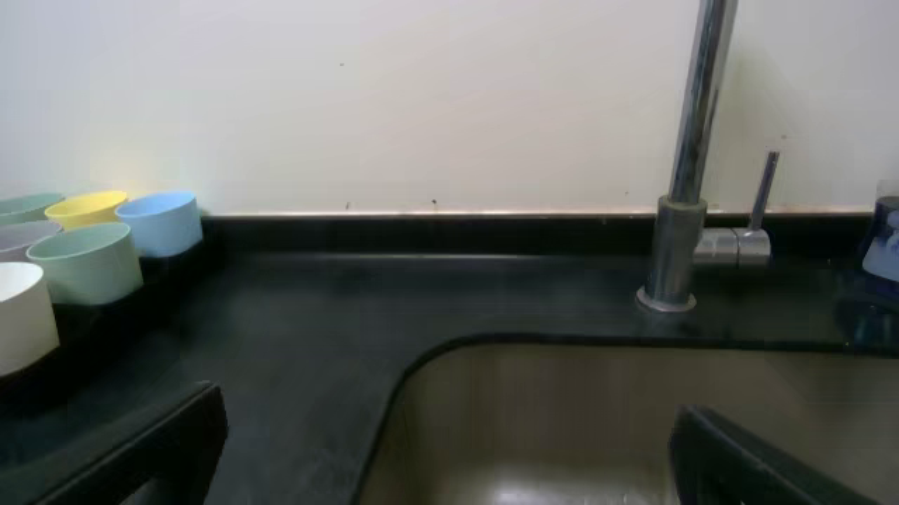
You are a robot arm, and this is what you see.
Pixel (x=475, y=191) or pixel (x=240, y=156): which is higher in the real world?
Pixel (x=240, y=156)
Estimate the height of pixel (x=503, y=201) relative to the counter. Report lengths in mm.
Around 58 millimetres
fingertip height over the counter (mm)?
Around 163 millimetres
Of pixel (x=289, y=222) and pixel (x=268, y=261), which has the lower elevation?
Pixel (x=268, y=261)
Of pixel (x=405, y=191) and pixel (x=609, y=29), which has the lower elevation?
Pixel (x=405, y=191)
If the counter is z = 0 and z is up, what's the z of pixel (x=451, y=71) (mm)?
Around 192 millimetres
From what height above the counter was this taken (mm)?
Around 236 millimetres
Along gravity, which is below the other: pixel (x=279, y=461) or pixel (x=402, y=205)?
Pixel (x=279, y=461)
